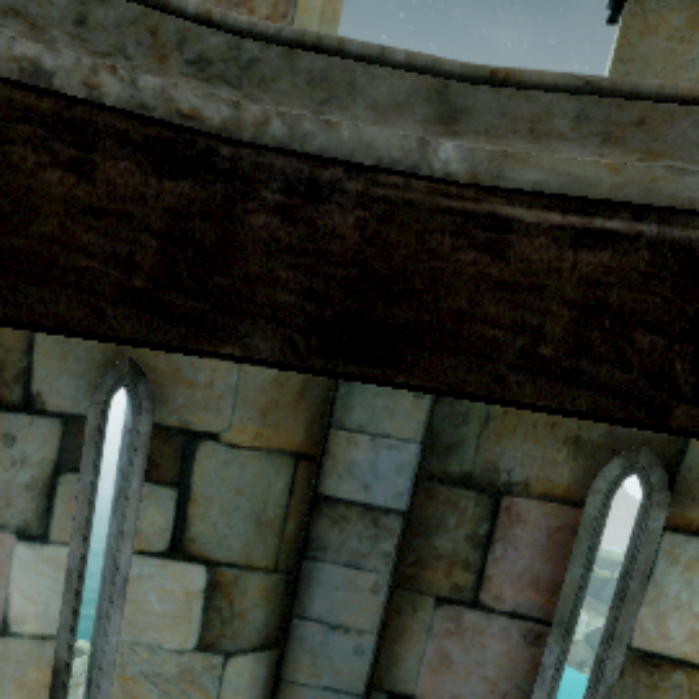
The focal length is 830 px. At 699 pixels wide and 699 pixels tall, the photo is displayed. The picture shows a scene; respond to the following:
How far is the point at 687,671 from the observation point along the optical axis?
434 cm

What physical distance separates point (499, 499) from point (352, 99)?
318 cm

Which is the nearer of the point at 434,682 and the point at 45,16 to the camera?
the point at 45,16

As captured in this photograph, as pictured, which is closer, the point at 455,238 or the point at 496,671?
the point at 455,238

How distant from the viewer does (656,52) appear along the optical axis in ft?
15.2

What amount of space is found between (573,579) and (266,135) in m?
3.49

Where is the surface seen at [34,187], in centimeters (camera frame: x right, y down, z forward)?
(-59, -30, 154)

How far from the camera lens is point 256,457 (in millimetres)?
4651

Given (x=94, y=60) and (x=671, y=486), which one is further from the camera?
(x=671, y=486)

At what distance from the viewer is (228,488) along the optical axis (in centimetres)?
462

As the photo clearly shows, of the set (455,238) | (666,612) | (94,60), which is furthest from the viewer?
(666,612)

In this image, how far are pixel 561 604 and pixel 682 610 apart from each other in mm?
545

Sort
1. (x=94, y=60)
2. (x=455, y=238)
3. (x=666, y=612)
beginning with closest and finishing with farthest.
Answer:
(x=94, y=60), (x=455, y=238), (x=666, y=612)

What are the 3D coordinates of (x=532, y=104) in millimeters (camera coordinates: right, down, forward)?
(344, -473, 1942)

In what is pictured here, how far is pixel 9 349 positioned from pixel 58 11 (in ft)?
9.63

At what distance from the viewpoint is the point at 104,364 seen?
4.42 metres

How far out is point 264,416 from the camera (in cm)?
465

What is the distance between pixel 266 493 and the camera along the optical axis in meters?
4.66

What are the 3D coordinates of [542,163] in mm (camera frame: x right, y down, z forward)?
(350, -338, 1832)

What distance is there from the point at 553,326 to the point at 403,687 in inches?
134

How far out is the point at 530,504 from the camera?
15.1 ft

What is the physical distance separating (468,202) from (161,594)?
342 centimetres

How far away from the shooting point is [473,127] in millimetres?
1931
